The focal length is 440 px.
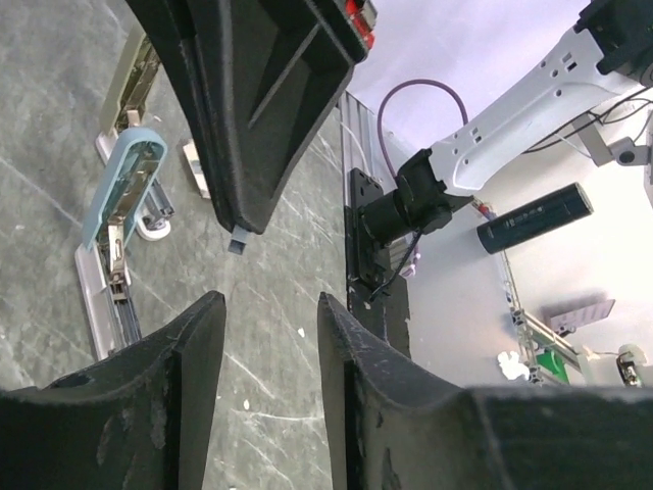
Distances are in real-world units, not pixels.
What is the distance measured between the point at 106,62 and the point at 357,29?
350 millimetres

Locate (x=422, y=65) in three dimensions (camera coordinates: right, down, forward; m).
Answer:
(0.162, -0.304, 0.764)

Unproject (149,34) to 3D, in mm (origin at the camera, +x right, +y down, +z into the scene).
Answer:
(-63, -75, 151)

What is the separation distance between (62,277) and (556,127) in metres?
0.459

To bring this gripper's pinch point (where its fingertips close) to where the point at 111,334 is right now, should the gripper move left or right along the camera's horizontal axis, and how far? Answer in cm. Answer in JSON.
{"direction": "left", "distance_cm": 13.3}

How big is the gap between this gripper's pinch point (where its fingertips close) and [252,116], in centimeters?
6.3

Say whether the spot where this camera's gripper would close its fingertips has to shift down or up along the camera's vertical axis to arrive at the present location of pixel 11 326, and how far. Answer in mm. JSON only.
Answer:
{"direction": "down", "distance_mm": 34}

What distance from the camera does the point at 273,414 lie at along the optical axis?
392 mm

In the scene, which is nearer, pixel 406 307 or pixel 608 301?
pixel 406 307

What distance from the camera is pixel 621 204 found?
1.547 metres

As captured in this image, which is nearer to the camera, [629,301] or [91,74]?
[91,74]

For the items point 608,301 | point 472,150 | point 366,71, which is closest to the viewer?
point 472,150

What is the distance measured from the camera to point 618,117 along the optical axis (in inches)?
34.43

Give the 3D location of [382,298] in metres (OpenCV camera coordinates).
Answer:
(0.072, 0.071, 0.594)

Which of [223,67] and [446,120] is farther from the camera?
[446,120]

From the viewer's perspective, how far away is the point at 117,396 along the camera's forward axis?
0.202ft

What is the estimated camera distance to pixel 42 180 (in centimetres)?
32.0

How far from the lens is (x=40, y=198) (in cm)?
31.2

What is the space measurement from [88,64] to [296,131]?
0.340 meters

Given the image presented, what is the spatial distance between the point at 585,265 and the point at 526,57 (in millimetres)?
1392

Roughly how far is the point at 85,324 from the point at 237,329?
0.446 ft

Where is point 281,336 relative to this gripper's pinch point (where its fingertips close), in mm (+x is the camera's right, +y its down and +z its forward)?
(-27, 73, 289)

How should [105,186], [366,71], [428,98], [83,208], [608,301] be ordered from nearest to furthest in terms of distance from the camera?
1. [105,186]
2. [83,208]
3. [366,71]
4. [428,98]
5. [608,301]

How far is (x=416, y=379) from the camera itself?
7.9 cm

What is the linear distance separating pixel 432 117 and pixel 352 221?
0.357 metres

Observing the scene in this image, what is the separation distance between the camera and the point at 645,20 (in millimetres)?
365

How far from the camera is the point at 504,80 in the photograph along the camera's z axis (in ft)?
2.608
